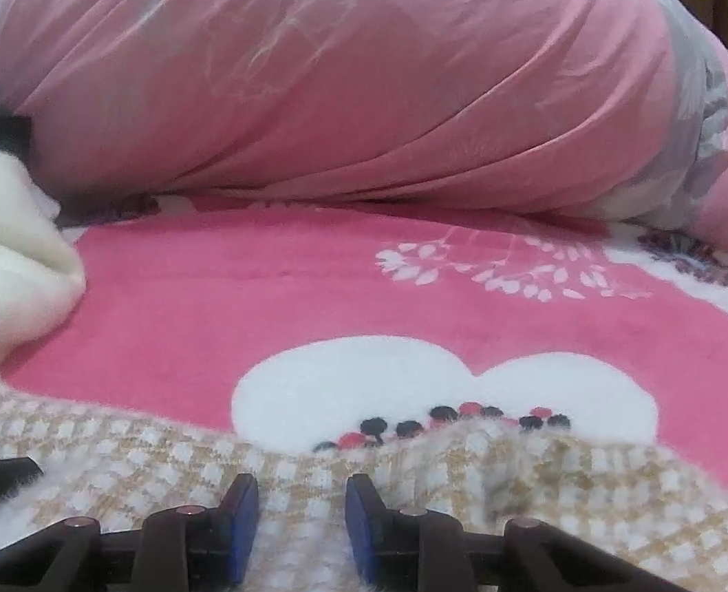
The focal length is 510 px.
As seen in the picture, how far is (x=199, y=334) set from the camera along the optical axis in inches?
10.10

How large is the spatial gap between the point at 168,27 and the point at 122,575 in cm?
36.2

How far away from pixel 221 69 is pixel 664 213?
1.377 feet

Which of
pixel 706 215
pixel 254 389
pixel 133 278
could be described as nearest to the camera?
pixel 254 389

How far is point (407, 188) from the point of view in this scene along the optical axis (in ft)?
1.337

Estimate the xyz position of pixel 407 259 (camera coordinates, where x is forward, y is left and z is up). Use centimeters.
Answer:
(34.9, -2.9, 2.5)

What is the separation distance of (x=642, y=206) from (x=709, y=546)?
0.395m

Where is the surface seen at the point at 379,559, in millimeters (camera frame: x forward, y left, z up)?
(84, -4, -47)

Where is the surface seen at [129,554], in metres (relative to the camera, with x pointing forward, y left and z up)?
(0.073, 0.040, -0.043)

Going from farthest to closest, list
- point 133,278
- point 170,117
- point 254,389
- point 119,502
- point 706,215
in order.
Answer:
point 706,215
point 170,117
point 133,278
point 254,389
point 119,502

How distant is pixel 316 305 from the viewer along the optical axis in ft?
0.945

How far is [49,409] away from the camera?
15.0cm

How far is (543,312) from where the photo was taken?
0.302 metres

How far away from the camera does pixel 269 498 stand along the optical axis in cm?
12.9

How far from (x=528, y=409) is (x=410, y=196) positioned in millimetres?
240

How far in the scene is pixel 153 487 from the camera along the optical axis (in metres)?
0.126

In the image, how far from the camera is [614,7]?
34.3 cm

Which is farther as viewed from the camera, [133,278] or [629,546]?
[133,278]

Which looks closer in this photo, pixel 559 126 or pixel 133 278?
pixel 133 278

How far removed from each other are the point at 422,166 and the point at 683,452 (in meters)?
0.275

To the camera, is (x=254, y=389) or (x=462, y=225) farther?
(x=462, y=225)

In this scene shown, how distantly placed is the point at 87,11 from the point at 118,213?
18.5cm

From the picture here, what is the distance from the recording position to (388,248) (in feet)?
1.188
